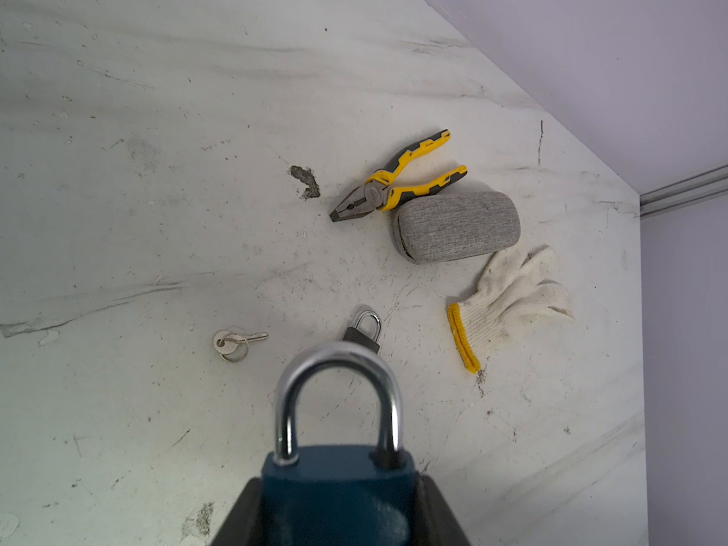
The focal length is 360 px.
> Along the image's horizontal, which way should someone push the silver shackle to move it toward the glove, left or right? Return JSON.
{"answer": "right"}
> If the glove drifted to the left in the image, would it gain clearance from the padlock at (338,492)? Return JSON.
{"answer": "no"}
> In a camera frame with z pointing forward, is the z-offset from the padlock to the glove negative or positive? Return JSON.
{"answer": "positive"}
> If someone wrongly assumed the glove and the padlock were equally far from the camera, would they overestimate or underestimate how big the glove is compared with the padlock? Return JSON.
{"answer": "underestimate"}
